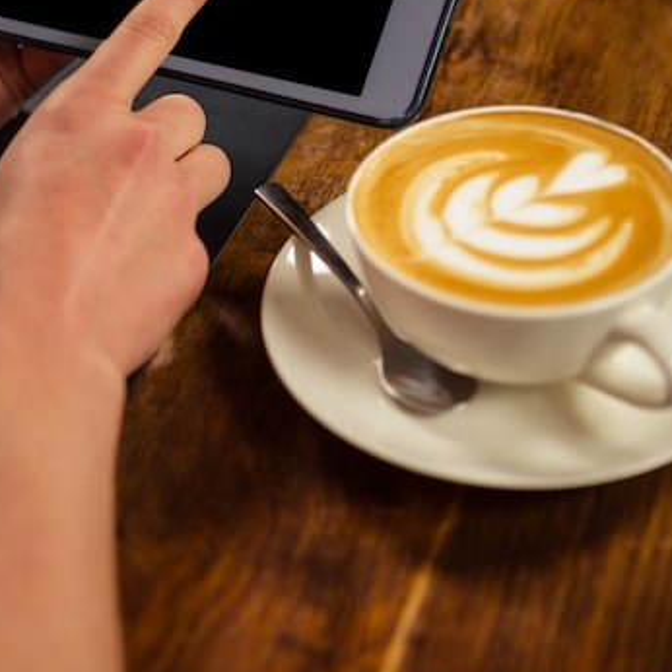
Input: Need depth of pixel 505,282 from the camera.
Output: 0.640 metres.
Input: Camera-to-metal spoon range?
Output: 0.676 metres.
Input: Estimate the camera's range to pixel 0,577.
Output: 0.593 metres.
Input: depth from camera for pixel 393,160
Output: 0.689 metres.
